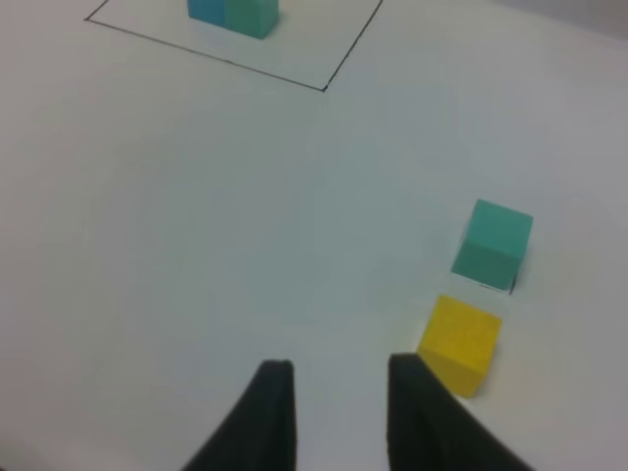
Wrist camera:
Looking through the camera, the spot at pixel (20, 201) is about 18 in away.
The depth of the spot at pixel (245, 296) is 16 in.
From the spot at pixel (521, 307) to the spot at pixel (20, 201) it is 15 in.
The actual distance between the spot at pixel (245, 296) and the spot at pixel (478, 89) is close to 12 in.
Looking through the camera, the spot at pixel (285, 40) is about 23 in away.
Comparing how far the spot at pixel (521, 307) and the spot at pixel (480, 50) are from the camera, the nearer is the spot at pixel (521, 307).
From the lens, the spot at pixel (495, 277) is about 17 in away.
